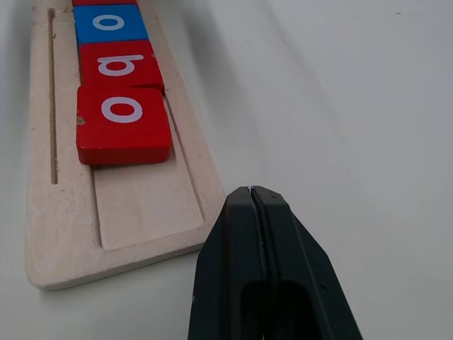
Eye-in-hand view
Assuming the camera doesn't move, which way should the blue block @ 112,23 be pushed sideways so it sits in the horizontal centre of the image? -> right
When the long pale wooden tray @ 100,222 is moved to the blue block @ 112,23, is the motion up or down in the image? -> up
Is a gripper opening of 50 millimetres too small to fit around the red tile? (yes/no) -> no
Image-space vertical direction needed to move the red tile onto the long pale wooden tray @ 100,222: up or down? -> down
